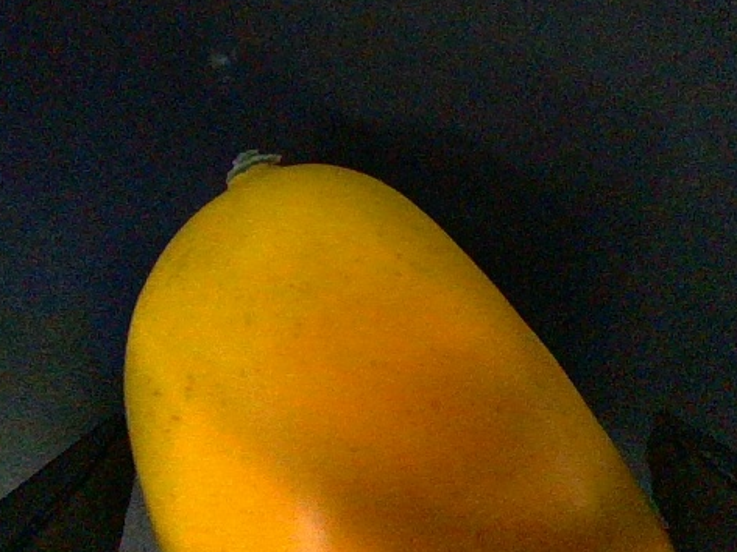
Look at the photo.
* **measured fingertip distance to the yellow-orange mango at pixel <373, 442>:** 1.3 inches.
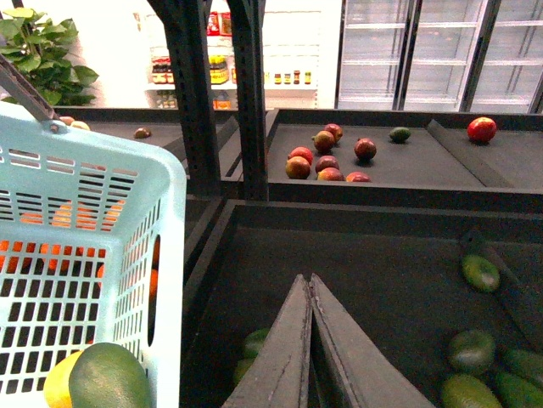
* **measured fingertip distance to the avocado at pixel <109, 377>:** 9.7 inches.
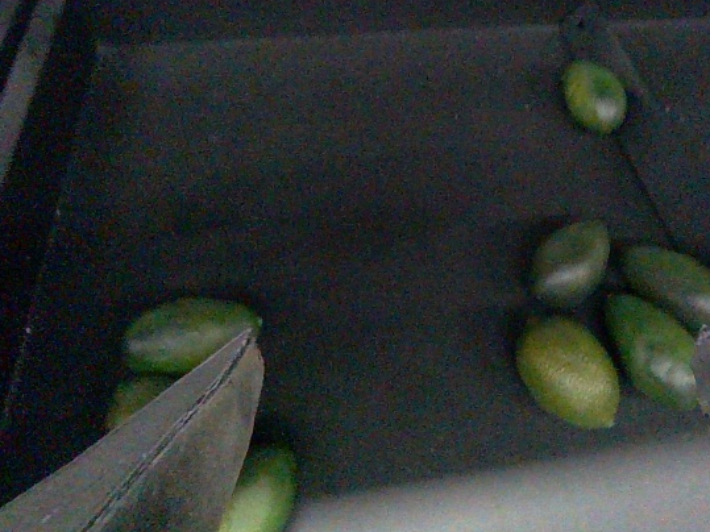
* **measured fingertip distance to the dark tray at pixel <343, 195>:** 17.5 inches.
